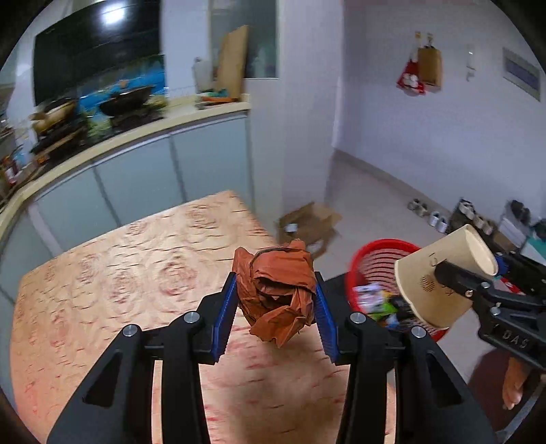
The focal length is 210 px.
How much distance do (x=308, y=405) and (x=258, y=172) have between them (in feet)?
3.35

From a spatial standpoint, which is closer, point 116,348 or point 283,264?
point 116,348

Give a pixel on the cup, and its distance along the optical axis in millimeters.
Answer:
[419,273], 146 millimeters

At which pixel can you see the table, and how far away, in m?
(119, 273), 0.277 m

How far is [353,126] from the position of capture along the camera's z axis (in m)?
1.92

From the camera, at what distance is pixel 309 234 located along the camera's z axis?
1.01 m

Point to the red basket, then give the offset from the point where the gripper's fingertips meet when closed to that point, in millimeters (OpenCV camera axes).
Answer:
(372,260), offset (185, 26, 223)

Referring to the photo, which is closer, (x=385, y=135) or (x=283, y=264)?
(x=283, y=264)

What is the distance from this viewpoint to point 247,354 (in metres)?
0.20

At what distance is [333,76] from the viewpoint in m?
0.72

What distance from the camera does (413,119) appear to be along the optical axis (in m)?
1.33

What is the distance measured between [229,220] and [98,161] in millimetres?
714

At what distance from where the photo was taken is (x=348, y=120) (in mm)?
1923

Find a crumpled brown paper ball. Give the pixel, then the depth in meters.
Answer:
(278,290), 0.094 meters

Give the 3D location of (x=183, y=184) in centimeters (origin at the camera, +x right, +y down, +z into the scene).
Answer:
(-41.8, -20.0, 91.8)

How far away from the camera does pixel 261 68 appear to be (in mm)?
699

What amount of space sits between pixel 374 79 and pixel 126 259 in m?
2.18

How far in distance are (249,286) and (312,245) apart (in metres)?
0.98

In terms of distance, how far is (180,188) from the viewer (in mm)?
922

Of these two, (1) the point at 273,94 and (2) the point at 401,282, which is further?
(1) the point at 273,94

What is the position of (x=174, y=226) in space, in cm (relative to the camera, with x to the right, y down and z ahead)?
(-18.3, 0.0, 36.5)
